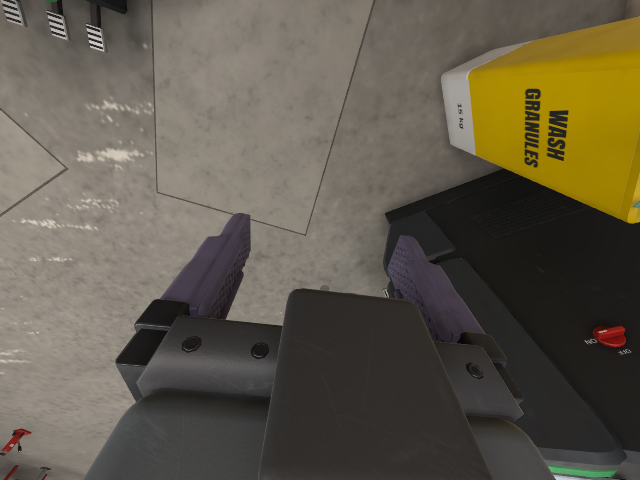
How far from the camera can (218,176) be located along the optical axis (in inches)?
44.04

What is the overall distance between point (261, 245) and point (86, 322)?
4.864 ft

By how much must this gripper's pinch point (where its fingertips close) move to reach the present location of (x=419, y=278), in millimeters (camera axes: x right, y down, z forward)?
(47, 17, -39)

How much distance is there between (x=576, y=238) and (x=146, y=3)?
5.028 feet

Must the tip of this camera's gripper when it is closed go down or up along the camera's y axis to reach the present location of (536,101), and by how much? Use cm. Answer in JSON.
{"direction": "up", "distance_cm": 30.7}

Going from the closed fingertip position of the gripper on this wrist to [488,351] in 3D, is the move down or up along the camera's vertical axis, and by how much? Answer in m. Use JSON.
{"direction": "down", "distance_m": 0.038}

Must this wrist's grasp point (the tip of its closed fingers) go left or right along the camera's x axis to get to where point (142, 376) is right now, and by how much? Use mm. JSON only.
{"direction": "left", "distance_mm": 43}

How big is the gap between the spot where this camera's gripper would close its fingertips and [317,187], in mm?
1017

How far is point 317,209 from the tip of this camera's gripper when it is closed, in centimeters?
106.2

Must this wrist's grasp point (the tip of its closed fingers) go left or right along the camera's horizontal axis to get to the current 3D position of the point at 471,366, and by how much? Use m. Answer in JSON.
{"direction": "right", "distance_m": 0.041}

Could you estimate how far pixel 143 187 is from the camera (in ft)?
3.784

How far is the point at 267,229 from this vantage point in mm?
1273

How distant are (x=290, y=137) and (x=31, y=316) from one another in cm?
220.9

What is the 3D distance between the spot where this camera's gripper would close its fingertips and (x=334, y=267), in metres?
1.263

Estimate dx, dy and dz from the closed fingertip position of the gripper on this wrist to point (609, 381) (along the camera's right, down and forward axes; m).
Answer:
(0.517, 0.252, 0.271)

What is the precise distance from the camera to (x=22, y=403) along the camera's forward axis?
92.77 inches

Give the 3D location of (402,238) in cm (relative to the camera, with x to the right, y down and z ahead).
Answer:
(5.2, -0.1, 15.0)

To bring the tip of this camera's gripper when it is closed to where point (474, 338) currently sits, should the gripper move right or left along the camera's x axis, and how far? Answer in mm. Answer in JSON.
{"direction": "right", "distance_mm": 55}

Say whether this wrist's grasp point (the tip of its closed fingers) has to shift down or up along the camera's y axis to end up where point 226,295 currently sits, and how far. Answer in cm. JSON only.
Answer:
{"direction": "down", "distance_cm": 2.6}

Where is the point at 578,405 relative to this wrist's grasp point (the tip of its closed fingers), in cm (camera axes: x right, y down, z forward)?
(44.8, 28.7, 25.9)
